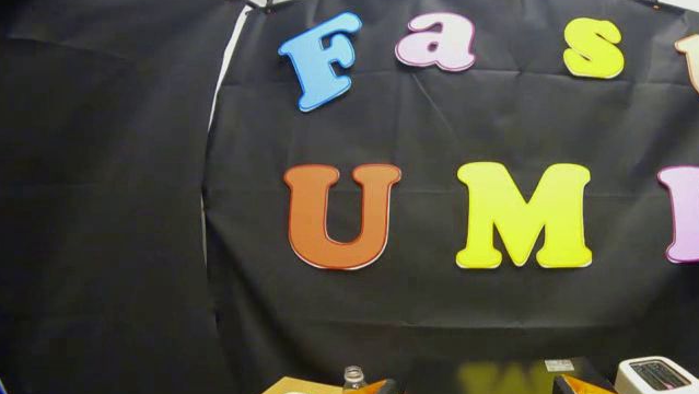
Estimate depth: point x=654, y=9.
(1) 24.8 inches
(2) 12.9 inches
1
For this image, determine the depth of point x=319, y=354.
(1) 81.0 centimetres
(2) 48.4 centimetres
1
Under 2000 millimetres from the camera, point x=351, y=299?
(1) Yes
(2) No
1
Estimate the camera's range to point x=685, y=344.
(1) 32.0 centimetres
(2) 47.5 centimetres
2
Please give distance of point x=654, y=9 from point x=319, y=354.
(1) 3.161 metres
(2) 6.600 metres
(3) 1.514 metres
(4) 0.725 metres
3
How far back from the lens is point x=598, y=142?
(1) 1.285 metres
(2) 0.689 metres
2
